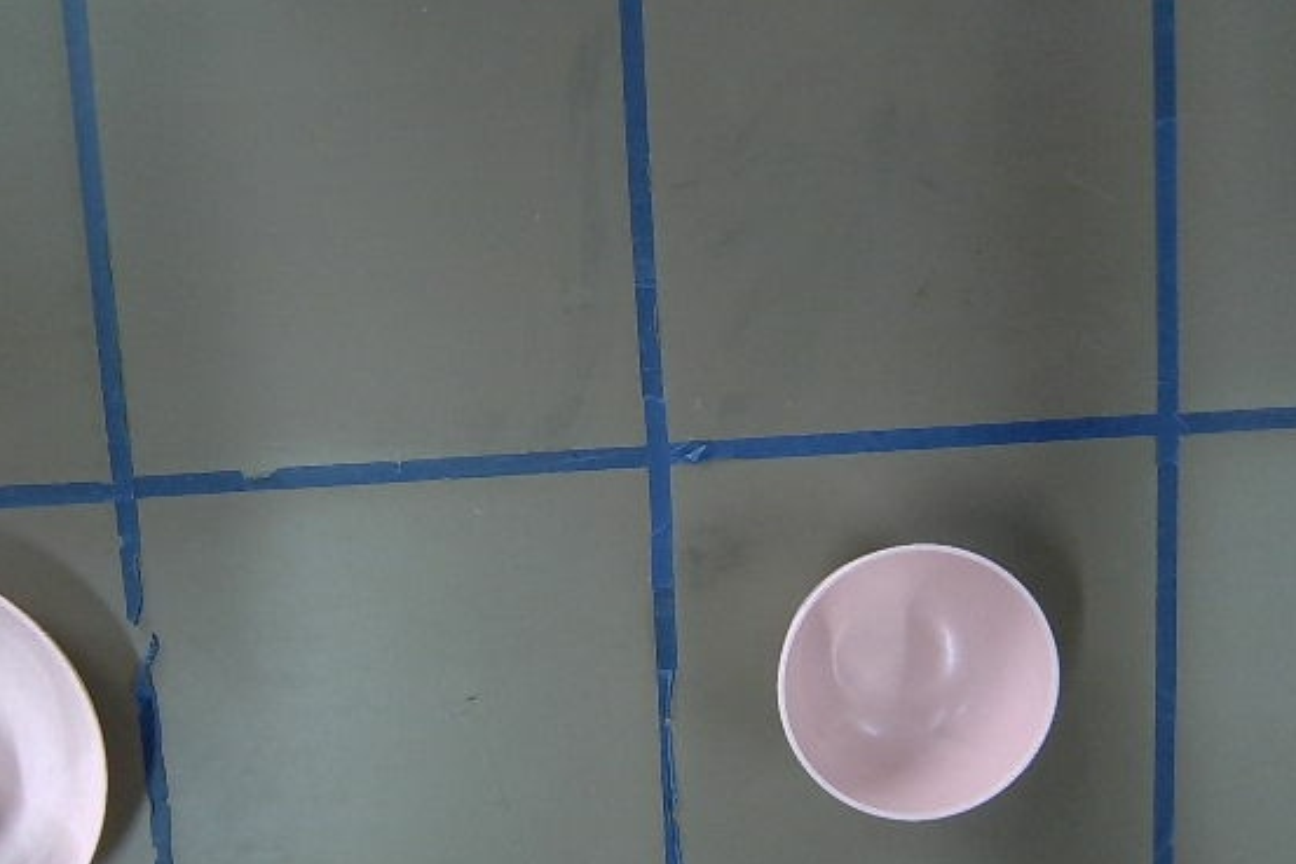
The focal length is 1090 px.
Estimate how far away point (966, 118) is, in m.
0.481
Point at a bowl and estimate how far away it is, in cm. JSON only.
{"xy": [922, 659], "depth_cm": 51.1}
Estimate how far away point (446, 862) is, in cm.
51.9
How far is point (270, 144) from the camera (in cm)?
47.7
